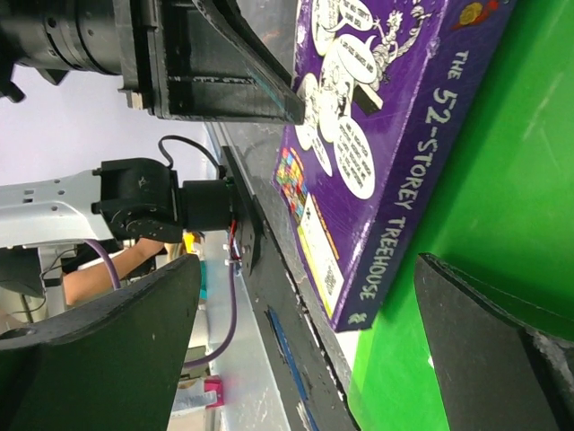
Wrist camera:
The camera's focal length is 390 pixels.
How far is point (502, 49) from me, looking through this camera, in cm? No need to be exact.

Approximately 12 cm.

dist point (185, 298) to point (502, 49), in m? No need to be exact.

About 0.13 m, straight-line.

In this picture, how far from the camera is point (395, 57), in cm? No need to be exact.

Looks like 13 cm.

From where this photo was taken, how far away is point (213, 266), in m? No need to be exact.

I'd say 0.74 m.

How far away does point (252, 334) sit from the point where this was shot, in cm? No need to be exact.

About 46 cm.

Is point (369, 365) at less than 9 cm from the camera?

No.

